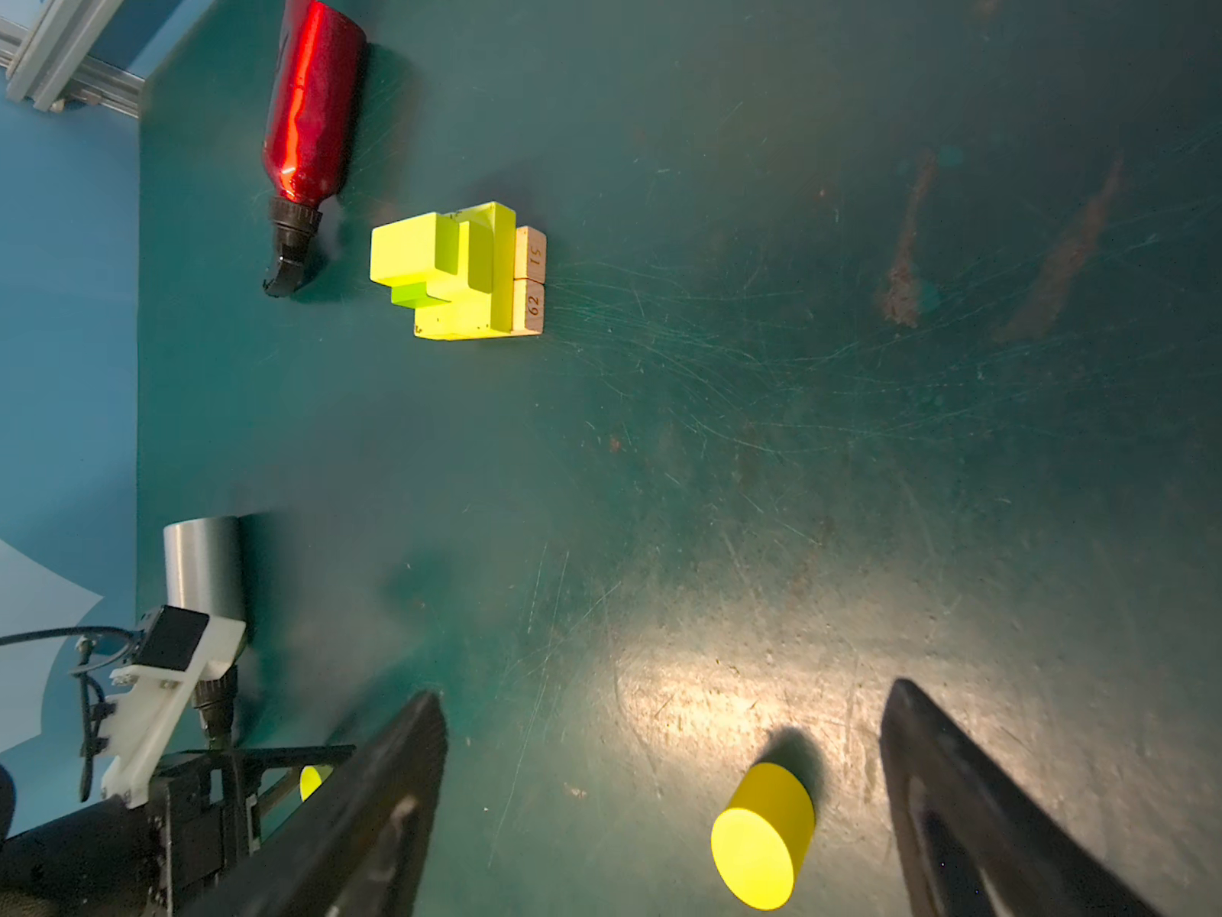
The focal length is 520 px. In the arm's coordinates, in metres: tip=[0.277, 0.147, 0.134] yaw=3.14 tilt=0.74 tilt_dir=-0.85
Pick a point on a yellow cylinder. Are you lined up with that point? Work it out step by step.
Yellow cylinder: at (761, 834)
Going straight down, the gripper lands at: (810, 578)
Offset right in the image ≈ -0.012 m
Offset up in the image ≈ -0.077 m
Image right, in the arm's axes = (cos(yaw), sin(yaw)) = (cos(3.14), sin(3.14)) = (-1.000, 0.002)
Image up, in the arm's axes = (-sin(yaw), cos(yaw)) = (-0.002, -1.000)
Move = offset right × image right + offset up × image up = -0.012 × (-1.000, 0.002) + (-0.077) × (-0.002, -1.000) = (0.012, 0.077) m
New position = tip + move = (0.277, 0.147) + (0.012, 0.077) = (0.289, 0.224) m
Distance to move = √(0.012² + 0.077²) = 0.078 m
Lined up (within 0.02 m)? 0.078 ≥ 0.02, so no
